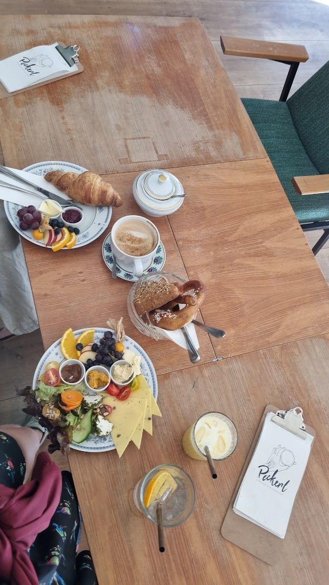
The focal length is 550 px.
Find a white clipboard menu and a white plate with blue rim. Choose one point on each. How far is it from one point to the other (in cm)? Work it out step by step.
White clipboard menu: pixel (270, 485), depth ≈ 104.1 cm
White plate with blue rim: pixel (59, 357), depth ≈ 104.2 cm
Gap in the image plane ≈ 46.3 cm
Depth gap = 104.2 - 104.1 = 0.1 cm
Straight-line distance = √(gap in the image plane² + depth gap²) = √(46.3² + 0.1²) = 46.3 cm
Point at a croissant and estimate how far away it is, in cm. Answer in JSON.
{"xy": [85, 188], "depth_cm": 114.4}
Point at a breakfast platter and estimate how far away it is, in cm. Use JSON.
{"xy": [94, 392], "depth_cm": 102.8}
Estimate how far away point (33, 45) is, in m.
1.37
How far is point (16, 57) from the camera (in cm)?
133.0
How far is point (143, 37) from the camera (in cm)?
146.3
